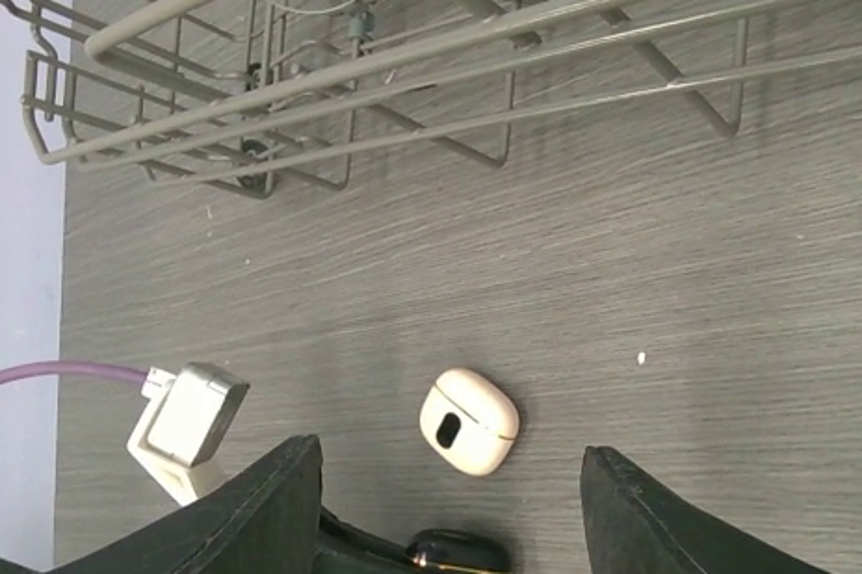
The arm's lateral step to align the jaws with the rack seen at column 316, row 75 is 4.5cm left.
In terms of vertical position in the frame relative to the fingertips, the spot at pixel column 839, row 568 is further down.
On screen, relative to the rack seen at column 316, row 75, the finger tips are lower.
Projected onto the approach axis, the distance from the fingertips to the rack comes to 14.5cm.
